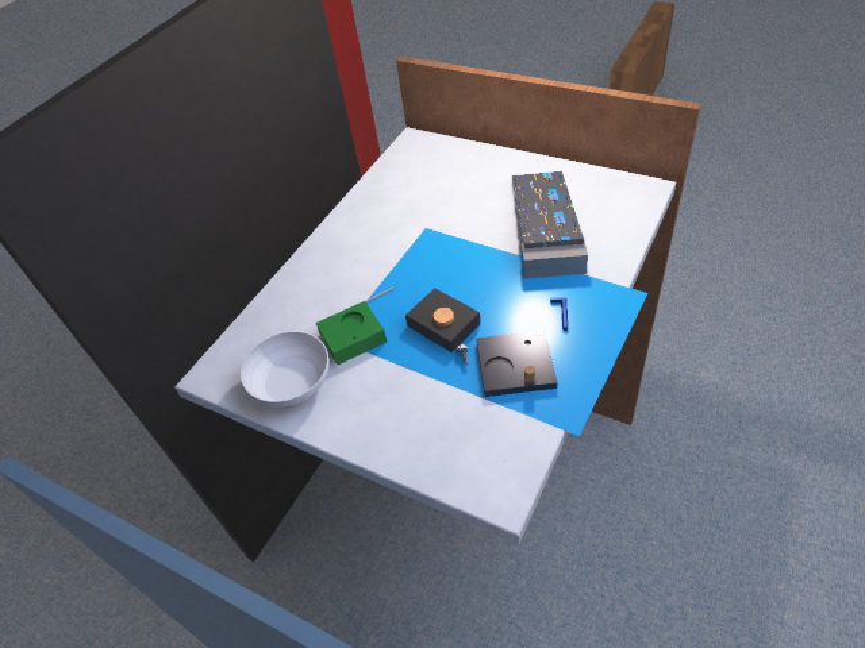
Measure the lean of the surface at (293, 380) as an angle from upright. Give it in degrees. 90 degrees
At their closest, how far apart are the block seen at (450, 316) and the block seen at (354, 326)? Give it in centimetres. 4 centimeters
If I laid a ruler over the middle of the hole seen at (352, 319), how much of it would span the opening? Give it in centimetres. 4 centimeters
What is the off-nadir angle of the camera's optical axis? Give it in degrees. 42 degrees
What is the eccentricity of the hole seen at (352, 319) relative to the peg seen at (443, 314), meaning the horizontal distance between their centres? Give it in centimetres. 15 centimeters
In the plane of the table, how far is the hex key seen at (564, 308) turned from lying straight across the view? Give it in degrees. 85 degrees
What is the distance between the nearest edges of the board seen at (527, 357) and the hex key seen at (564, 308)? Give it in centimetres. 3 centimeters
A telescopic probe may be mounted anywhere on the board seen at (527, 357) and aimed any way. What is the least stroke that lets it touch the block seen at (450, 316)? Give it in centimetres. 2 centimeters
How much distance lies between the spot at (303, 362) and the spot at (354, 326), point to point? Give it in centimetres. 10 centimeters
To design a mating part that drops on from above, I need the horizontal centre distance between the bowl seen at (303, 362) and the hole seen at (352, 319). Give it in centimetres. 13 centimeters
